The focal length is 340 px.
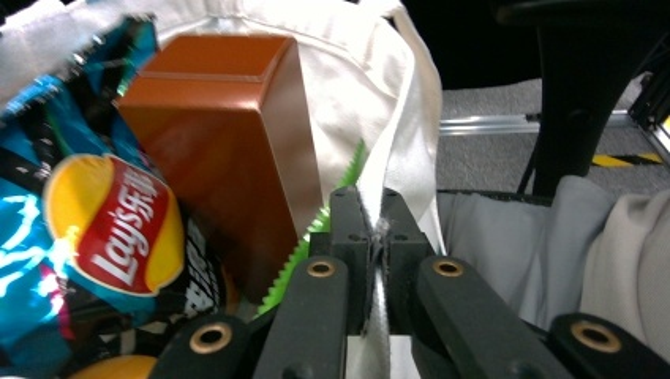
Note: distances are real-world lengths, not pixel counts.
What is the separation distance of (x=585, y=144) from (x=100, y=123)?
0.464m

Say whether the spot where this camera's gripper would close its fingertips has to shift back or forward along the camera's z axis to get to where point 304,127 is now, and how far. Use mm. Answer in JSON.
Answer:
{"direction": "forward", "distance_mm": 46}

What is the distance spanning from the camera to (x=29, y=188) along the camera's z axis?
0.395 ft

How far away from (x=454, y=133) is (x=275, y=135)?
3.356 feet

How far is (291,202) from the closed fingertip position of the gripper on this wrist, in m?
0.053

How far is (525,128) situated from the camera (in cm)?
102.9

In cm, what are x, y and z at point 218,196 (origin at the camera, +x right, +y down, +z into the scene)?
(-5.3, 0.3, 15.6)

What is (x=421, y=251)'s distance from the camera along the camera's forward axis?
78mm

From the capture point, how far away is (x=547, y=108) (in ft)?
1.227

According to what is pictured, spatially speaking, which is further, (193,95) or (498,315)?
(193,95)

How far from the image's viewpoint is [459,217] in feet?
1.093

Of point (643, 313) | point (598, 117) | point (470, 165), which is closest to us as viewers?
point (643, 313)

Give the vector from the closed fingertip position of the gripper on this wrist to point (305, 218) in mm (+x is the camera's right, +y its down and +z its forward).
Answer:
(-25, 7, 64)

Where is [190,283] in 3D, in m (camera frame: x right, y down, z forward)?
(-0.069, 0.045, 0.163)

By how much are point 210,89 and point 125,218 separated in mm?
67

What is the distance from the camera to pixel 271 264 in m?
0.191

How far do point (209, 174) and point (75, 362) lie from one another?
0.085 m

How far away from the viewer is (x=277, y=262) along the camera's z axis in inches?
7.42

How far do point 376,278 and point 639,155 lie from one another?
116.6 cm

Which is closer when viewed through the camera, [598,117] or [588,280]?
[588,280]

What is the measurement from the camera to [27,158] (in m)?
0.123

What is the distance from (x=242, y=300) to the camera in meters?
0.221

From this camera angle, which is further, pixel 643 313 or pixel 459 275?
pixel 643 313

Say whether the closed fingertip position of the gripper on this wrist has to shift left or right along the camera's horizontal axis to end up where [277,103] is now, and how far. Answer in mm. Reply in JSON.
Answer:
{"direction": "left", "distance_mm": 31}

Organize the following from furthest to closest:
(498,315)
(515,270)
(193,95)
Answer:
(515,270)
(193,95)
(498,315)

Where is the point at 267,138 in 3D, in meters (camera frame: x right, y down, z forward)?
(-0.025, -0.019, 0.127)

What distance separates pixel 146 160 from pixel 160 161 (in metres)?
0.028
